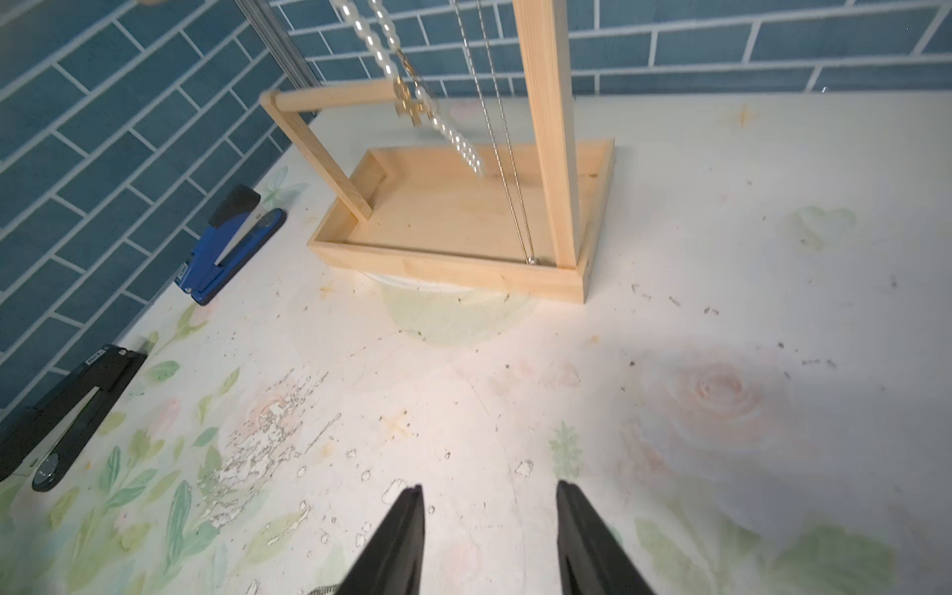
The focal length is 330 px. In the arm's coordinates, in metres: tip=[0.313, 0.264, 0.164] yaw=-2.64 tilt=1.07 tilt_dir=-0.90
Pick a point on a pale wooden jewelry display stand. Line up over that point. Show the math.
Pale wooden jewelry display stand: at (418, 219)
Where the gripper would land: (552, 524)
Error right in the image ≈ -0.125 m
Error up in the image ≈ 0.291 m
Image right, in the arm's axes = (cos(yaw), sin(yaw)) = (cos(-2.64), sin(-2.64)) = (-0.877, -0.481)
Image up, in the arm's axes = (-sin(yaw), cos(yaw)) = (0.481, -0.877)
Move = error right × image right + error up × image up = -0.125 × (-0.877, -0.481) + 0.291 × (0.481, -0.877) = (0.250, -0.195) m
Target = tip + move = (0.313, 0.264) + (0.250, -0.195) = (0.563, 0.069) m
Distance to move = √(0.250² + (-0.195)²) = 0.317 m
Lined up before moving (within 0.02 m)? 0.317 ≥ 0.02, so no
